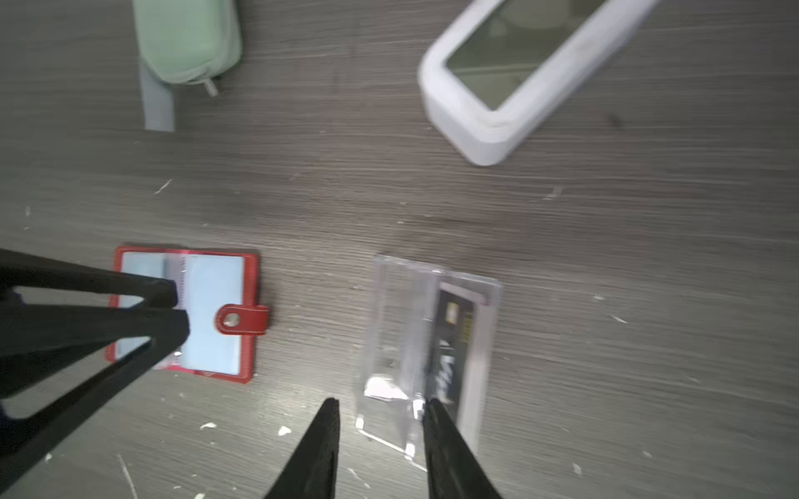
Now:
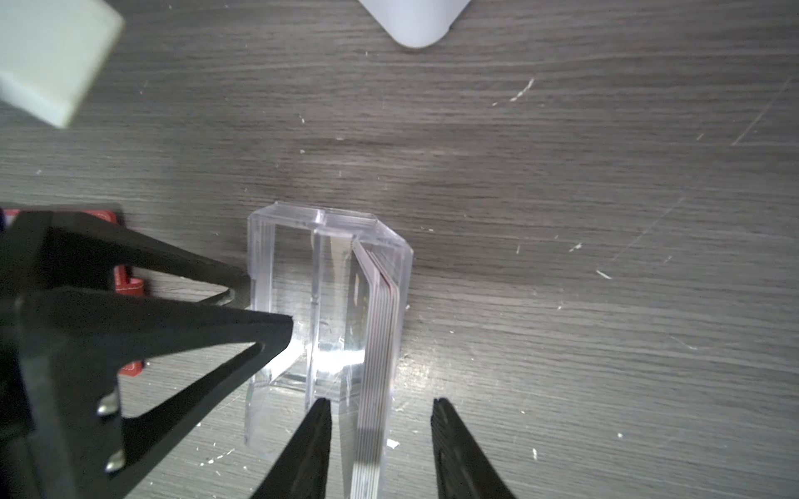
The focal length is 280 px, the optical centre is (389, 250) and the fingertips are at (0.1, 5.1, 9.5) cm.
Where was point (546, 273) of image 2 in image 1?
[577, 316]
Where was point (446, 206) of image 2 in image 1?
[502, 264]
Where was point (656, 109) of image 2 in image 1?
[644, 210]
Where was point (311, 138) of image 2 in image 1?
[408, 214]
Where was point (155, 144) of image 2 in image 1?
[295, 212]
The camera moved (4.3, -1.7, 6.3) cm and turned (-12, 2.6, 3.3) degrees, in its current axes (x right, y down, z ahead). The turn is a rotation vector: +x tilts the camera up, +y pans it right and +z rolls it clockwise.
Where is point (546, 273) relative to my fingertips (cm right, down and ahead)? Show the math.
In image 1: (577, 316)
Lens distortion: small, but non-square pixels can throw off triangulation
Depth by eye ≈ 13.6 cm
Right of the camera = (x - centre x) × depth / focal length = (546 - 389) × 13.6 / 280 = 7.6 cm
Down from the camera = (y - centre y) × depth / focal length = (273 - 250) × 13.6 / 280 = 1.1 cm
From the fingertips = (right, down, depth) - fingertips = (7.6, 1.1, 13.6) - (0.1, 5.1, 9.5) = (7.5, -4.0, 4.1) cm
Is that point where the fingertips would close? no
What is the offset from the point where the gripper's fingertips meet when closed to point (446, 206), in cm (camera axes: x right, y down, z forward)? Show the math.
In image 1: (502, 264)
Lens distortion: small
With the camera's turn undone = (502, 264) rotated by (12, -2.6, -3.3) degrees = (488, 199)
Parallax in x = 488 - 446 = 42 px
Pixels from centre = 488 - 389 = 99 px
Depth = (focal length × move right - pixels from centre × move ahead) / parallax = (280 × 4.3 - 99 × 6.3) / 42 = (1204 - 623.7) / 42 = 580.3 / 42 = 13.8 cm
Right of the camera ≈ 2.8 cm
Down from the camera ≈ -2.0 cm
From the fingertips = (right, down, depth) - fingertips = (2.8, -2.0, 13.8) - (0.1, 5.1, 9.5) = (2.7, -7.1, 4.3) cm
Is that point where the fingertips would close? no
